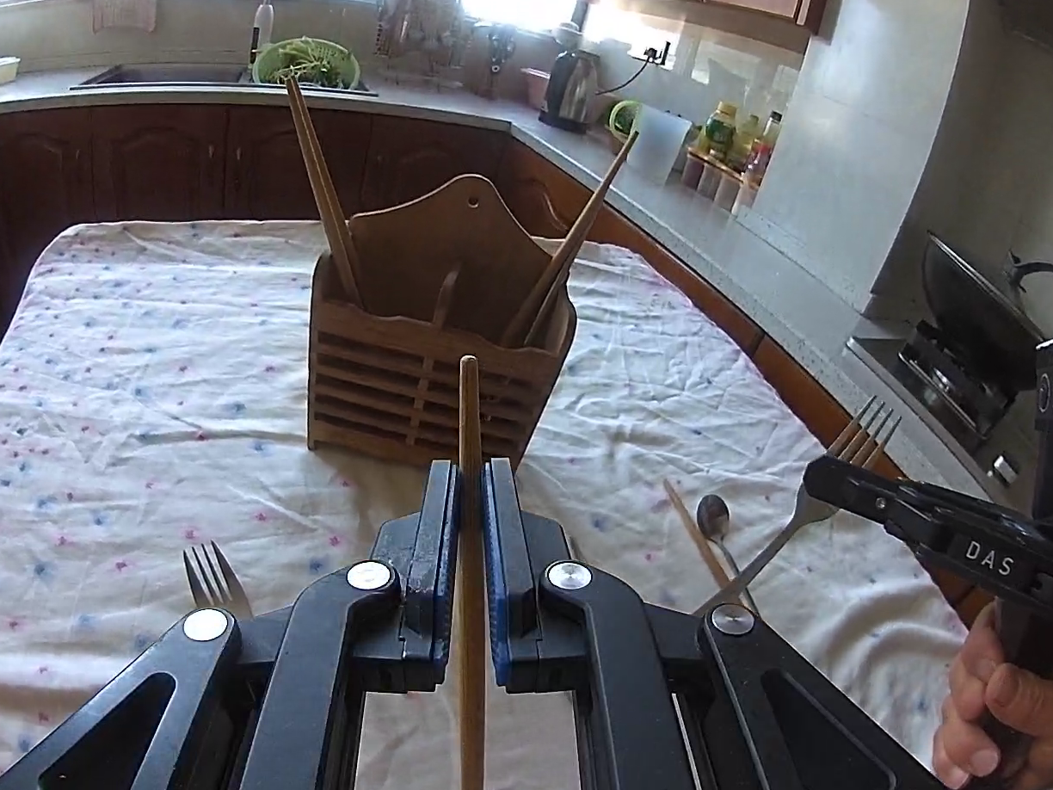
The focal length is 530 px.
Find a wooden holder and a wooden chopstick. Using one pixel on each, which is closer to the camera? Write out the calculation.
Wooden holder: at (382, 378), depth ≈ 31.1 cm
Wooden chopstick: at (468, 650), depth ≈ 10.6 cm
Depths: 10.6 < 31.1
Closer: wooden chopstick
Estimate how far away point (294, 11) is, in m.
1.412
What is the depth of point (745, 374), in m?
0.560
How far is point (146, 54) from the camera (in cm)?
129.9
